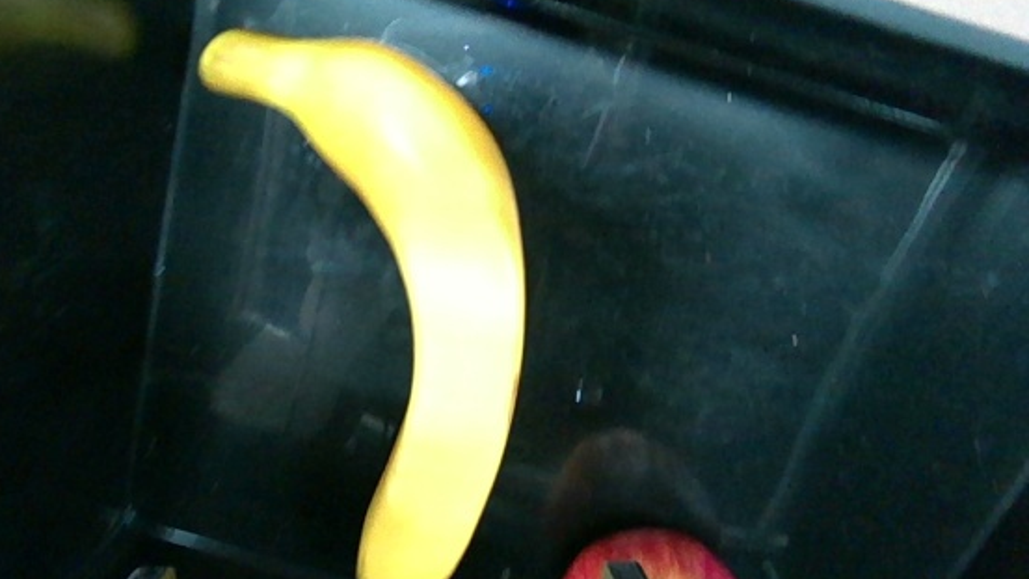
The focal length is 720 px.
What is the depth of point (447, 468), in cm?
21.0
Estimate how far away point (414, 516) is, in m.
0.219
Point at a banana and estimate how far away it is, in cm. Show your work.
Position in the image: (425, 337)
Edge pixels: (328, 39), (477, 523)
Size in pixels = √((477 − 328)² + (523 − 39)²) = 506 px
Actual size ≈ 14.7 cm
Distance from the camera = focal length × actual size ÷ size in pixels = 720 × 14.7 ÷ 506 = 20.9 cm
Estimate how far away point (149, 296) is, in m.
0.240
